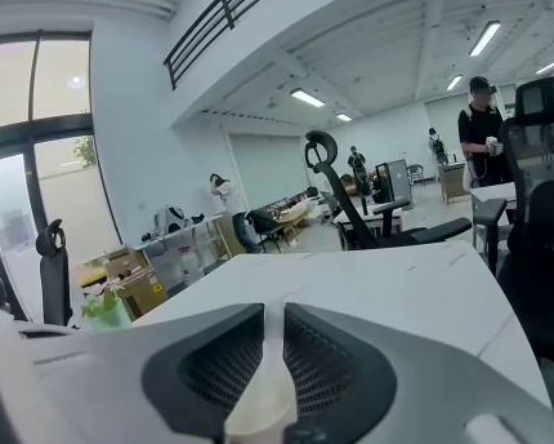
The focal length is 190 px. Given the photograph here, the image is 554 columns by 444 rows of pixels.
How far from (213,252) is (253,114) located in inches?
121.25

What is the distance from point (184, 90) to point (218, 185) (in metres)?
1.556

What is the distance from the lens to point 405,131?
14.209ft

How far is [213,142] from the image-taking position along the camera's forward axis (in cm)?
339.1

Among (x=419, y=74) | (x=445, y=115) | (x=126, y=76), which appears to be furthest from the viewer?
(x=445, y=115)

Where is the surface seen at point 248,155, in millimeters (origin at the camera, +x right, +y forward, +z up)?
(-656, 4221, 1499)

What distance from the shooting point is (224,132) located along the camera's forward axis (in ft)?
11.747

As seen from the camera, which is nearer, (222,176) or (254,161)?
(222,176)

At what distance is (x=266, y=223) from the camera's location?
3622 mm

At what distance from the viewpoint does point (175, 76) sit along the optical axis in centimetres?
252.4

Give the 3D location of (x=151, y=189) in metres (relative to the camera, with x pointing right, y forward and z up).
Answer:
(-1.832, 2.521, 0.461)

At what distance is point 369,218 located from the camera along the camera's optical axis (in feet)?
5.146

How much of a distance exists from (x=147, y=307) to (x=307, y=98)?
3.725 metres

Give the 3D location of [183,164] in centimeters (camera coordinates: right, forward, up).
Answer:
(-153.1, 292.0, 92.8)

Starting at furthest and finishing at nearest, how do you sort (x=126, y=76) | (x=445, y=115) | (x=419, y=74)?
(x=445, y=115) > (x=419, y=74) > (x=126, y=76)

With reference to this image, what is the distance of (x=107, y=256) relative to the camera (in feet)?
6.007

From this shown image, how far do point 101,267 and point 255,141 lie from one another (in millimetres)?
3981

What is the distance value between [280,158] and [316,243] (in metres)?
2.813

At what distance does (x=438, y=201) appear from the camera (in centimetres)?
326.6

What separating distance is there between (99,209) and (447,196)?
591.5 cm

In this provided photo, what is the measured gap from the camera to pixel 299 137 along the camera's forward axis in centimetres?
557.8

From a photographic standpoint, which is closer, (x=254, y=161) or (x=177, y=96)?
(x=177, y=96)

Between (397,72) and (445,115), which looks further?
(445,115)
